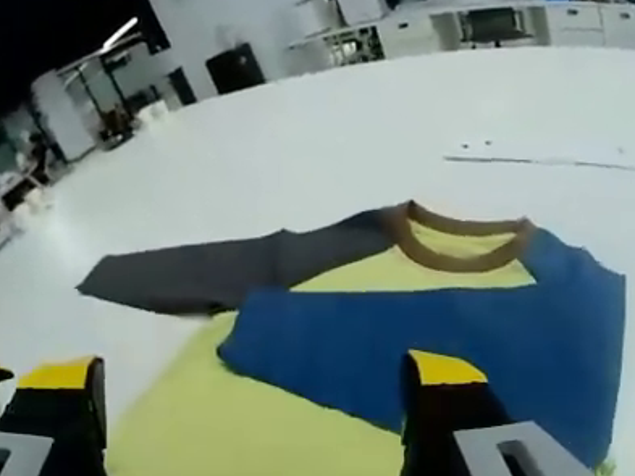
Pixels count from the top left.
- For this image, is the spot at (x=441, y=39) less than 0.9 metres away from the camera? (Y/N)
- N
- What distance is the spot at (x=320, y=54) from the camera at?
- 302.3 centimetres from the camera.
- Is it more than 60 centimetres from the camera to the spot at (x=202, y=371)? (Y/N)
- N
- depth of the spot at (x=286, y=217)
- 42.0 centimetres from the camera.
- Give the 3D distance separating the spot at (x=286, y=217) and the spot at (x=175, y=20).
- About 318.0 centimetres, straight-line.
